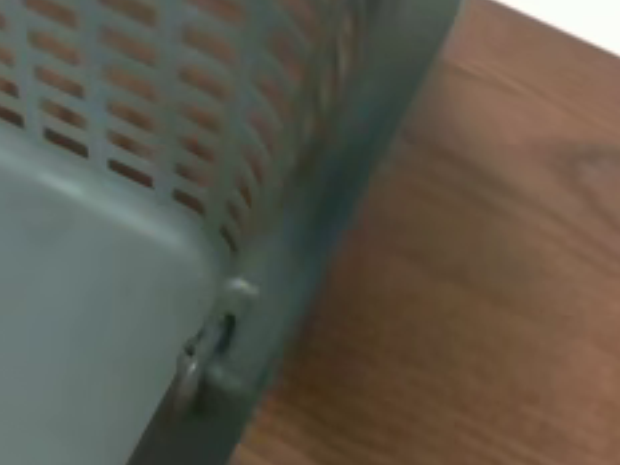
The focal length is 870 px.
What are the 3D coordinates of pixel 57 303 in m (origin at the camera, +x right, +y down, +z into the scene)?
(-0.129, 0.037, 0.458)

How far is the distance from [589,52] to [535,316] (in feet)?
0.66

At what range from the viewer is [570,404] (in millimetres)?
469

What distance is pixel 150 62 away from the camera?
0.37 m

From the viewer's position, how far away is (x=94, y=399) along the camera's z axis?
438mm

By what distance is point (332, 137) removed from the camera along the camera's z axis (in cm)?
20.4

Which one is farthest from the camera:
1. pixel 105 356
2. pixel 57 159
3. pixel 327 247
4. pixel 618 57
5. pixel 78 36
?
pixel 618 57

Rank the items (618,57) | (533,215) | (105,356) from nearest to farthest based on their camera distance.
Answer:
(105,356) < (533,215) < (618,57)

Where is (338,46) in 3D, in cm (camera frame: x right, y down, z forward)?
(0.9, -5.7, 27.3)

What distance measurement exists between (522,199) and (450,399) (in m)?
0.14

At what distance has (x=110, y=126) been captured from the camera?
0.43m

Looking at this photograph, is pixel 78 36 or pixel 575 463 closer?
pixel 78 36

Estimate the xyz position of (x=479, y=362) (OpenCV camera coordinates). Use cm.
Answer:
(9.5, 7.2, 47.4)

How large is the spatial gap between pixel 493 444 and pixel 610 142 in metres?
0.22

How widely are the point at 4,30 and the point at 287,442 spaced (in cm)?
23.6

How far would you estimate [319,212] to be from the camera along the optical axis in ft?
0.64

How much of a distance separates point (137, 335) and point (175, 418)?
0.29 m

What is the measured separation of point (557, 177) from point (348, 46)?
318 millimetres

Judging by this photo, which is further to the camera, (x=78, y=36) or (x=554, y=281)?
(x=554, y=281)

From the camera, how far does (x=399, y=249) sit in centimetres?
49.8

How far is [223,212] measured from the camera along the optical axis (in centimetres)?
45.2

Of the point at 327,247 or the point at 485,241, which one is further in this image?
the point at 485,241

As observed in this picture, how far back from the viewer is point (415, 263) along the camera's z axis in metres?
0.50
